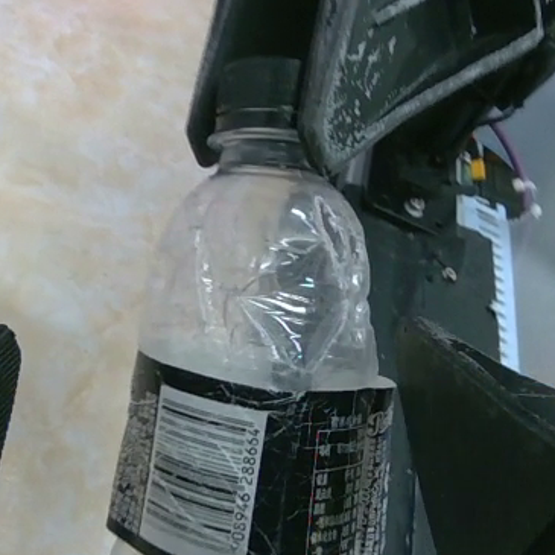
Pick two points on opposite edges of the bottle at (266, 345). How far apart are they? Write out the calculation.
Real size ≈ 5.1 cm
Edge pixels: (140, 330), (376, 358)
Size in pixels = √((376 − 140)² + (358 − 330)²) = 238 px
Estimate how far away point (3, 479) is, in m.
0.261
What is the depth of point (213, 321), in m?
0.133
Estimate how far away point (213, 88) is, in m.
0.162
